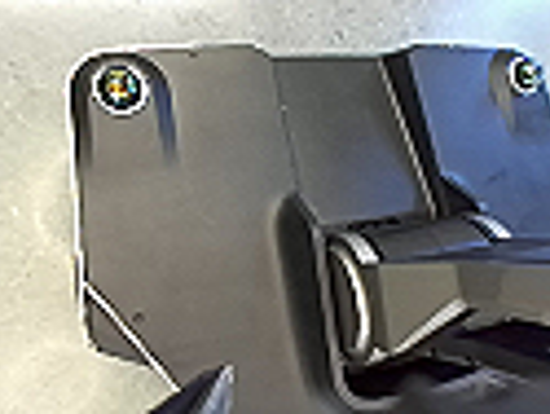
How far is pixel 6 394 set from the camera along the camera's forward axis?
25.66 inches

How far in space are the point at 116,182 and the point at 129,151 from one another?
0.115 ft

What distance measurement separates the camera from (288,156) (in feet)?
1.477

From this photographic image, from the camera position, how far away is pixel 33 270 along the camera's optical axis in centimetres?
66.8

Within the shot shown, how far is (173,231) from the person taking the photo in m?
0.409

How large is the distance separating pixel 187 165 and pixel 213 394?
35.2 centimetres

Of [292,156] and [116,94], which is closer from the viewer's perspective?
[116,94]

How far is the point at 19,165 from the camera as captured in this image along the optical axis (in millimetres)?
675

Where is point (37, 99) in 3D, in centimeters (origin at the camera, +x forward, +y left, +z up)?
(69.0, 40.4, 18.4)

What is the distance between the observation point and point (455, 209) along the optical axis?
1.642 ft

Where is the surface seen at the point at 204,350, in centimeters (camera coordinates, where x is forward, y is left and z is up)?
(38.8, 6.8, -13.8)

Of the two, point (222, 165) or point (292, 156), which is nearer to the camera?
point (222, 165)

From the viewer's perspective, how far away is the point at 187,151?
0.430m

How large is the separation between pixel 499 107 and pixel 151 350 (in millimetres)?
539

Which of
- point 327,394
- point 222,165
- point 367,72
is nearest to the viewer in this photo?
point 327,394

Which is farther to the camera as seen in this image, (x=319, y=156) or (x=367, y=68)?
(x=367, y=68)

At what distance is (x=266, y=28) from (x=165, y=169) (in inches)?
20.09

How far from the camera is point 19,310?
659 millimetres

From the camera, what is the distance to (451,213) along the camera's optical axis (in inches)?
19.71

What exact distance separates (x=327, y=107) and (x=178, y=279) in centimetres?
29.5

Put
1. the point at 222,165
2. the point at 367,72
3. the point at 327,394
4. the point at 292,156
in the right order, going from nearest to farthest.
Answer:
the point at 327,394 → the point at 222,165 → the point at 292,156 → the point at 367,72

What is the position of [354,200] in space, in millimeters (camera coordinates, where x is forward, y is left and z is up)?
(495, -99, 8)

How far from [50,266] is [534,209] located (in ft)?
2.441
